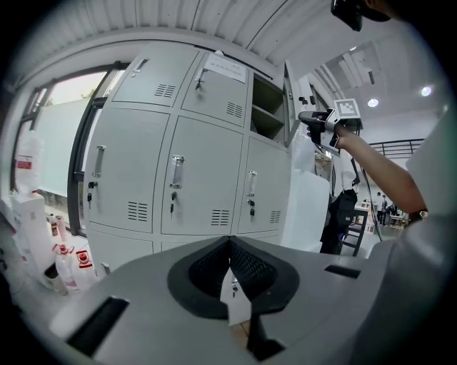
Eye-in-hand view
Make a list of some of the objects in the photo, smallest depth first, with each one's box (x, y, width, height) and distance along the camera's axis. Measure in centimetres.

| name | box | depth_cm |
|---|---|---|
| gray metal locker | [161, 242, 28, 10] | 32.3 |
| gray metal locker | [162, 117, 81, 118] | 37.0 |
| gray metal locker | [182, 55, 66, 71] | 39.2 |
| gray metal locker | [238, 138, 53, 95] | 48.0 |

